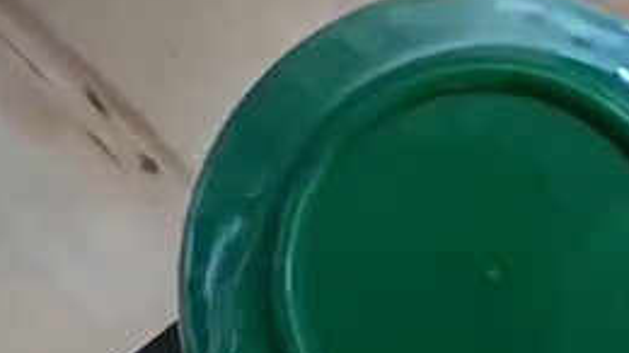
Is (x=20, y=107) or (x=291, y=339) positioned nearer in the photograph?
(x=291, y=339)

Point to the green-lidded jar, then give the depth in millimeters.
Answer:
(487,272), 63 millimeters

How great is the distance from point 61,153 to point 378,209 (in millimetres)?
158

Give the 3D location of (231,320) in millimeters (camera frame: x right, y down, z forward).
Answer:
(-7, 12, 65)

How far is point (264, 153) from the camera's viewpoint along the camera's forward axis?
0.066m

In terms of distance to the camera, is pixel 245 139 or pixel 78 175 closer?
pixel 245 139

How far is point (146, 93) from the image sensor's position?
0.651 ft

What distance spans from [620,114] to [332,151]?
0.91 inches

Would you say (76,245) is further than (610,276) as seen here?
Yes

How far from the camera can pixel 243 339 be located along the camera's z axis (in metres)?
0.065

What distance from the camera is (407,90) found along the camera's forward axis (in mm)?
63

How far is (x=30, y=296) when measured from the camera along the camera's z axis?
0.208 meters

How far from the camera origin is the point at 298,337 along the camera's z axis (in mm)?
63

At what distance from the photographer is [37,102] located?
0.206 meters

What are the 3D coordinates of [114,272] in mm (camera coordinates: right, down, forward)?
(-51, 25, 202)

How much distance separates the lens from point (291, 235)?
64mm

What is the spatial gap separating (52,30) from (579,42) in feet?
0.550

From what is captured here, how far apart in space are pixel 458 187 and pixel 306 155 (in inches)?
0.50
